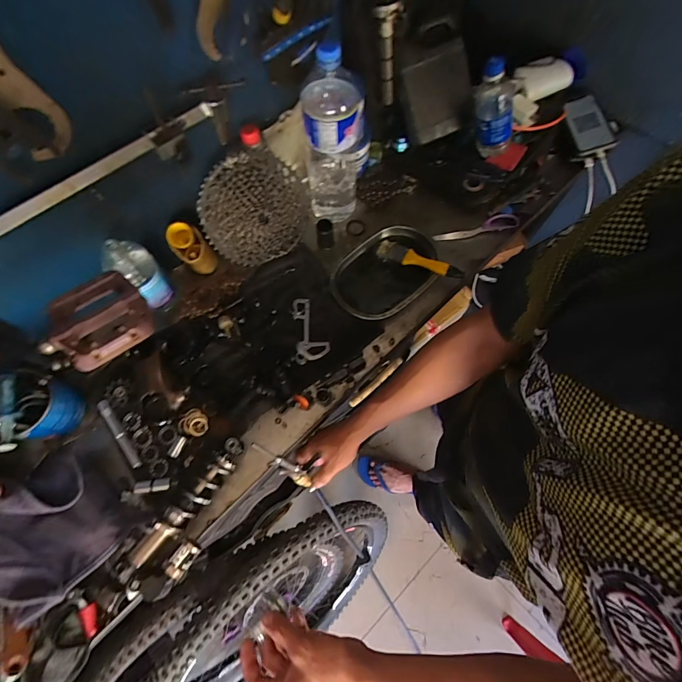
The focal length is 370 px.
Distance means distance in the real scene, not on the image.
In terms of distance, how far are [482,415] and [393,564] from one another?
1.058m

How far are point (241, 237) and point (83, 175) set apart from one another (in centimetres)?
24.4

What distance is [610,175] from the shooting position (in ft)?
2.447

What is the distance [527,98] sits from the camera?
0.755m

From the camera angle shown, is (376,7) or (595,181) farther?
(595,181)

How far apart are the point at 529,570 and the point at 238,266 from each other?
642mm

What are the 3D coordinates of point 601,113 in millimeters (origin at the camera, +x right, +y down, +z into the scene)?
(543, -474, 776)

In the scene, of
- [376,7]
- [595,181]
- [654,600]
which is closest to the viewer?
[654,600]

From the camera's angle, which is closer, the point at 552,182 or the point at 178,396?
the point at 178,396

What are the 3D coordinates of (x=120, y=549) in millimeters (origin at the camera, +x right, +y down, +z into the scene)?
(-325, 308, 549)

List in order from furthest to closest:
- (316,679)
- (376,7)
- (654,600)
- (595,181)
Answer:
(595,181) > (376,7) > (316,679) > (654,600)

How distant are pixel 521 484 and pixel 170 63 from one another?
0.701m

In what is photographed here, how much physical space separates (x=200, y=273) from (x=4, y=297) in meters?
0.290

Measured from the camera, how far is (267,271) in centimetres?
72.5

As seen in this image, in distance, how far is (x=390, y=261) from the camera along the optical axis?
0.714 meters

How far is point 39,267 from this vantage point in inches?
21.85

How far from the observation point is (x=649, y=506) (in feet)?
0.643

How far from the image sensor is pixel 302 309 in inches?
27.13

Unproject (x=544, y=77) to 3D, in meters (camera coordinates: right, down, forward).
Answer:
(0.408, -0.528, 0.746)

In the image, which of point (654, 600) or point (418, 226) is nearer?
point (654, 600)

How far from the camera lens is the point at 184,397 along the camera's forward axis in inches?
24.22

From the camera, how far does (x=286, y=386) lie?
2.035 ft

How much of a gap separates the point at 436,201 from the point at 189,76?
0.481m
